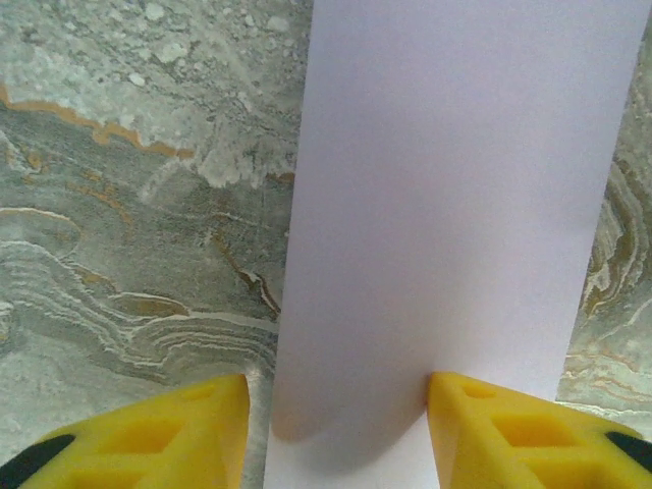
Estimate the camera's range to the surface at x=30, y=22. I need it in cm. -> That's 7.5 cm.
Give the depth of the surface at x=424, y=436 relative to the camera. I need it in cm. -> I'd estimate 10.4 cm.
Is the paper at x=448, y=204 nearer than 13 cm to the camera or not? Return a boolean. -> True
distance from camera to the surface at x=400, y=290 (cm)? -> About 9.6 cm.
